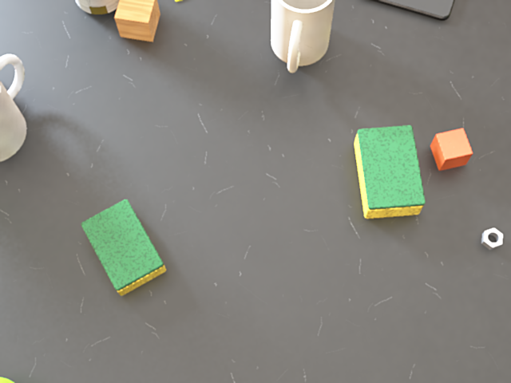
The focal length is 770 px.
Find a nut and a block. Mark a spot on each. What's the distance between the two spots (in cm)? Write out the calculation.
Nut: at (496, 234), depth ≈ 83.5 cm
Block: at (137, 18), depth ≈ 89.8 cm
Offset in the image plane ≈ 47.0 cm
Depth offset = 89.8 − 83.5 = 6.3 cm
Straight-line distance = √(offset in the image plane² + depth offset²) = √(47.0² + 6.3²) = 47.4 cm
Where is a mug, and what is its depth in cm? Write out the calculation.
Position in the image: (301, 29)
Edges: (271, 36), (329, 36)
Size in pixels = 329 − 271 = 58 px
Real size ≈ 6.6 cm
Depth = focal length × real size / size in pixels = 770 × 6.6 / 58 = 87.6 cm
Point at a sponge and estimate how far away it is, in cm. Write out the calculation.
Position in the image: (389, 171)
Edges: (383, 127), (395, 215)
Size in pixels = √((395 − 383)² + (215 − 127)²) = 89 px
Real size ≈ 9.8 cm
Depth = focal length × real size / size in pixels = 770 × 9.8 / 89 = 84.8 cm
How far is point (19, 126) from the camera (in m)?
0.867
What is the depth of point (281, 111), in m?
0.898
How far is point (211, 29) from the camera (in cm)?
93.9
